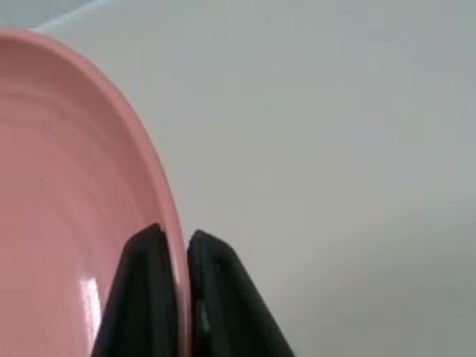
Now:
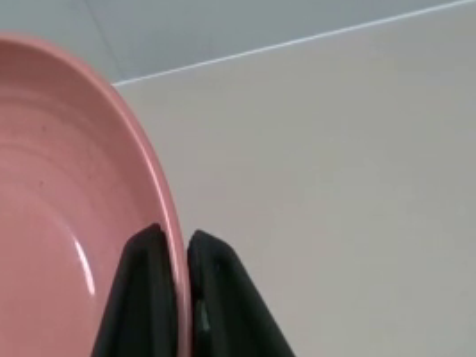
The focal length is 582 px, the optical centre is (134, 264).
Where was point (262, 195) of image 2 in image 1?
[165, 164]
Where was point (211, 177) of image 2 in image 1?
hidden
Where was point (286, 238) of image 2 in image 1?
[193, 220]
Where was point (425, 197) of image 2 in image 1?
[360, 143]
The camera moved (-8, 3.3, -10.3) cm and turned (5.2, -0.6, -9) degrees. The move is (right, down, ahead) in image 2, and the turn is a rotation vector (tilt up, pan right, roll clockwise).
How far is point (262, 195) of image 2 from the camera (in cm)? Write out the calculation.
Same point in image 1: (165, 164)
Lens distortion: small
Corrected for the turn = (165, 164) rotated by (-5.2, 0.6, 9) degrees = (182, 224)
Disparity in x = 182 - 262 = -80 px
Pixels from centre = 182 - 134 = 48 px
Depth = (focal length · move right - pixels from centre · move ahead) / disparity = (582 · (-8) - 48 · (-10.3)) / (-80) = (-4656 - (-494.4)) / (-80) = -4161.6 / (-80) = 52.0 cm
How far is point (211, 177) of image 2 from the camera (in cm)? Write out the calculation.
Same point in image 1: hidden, so can't triangulate
Depth by eye ≈ 56.5 cm
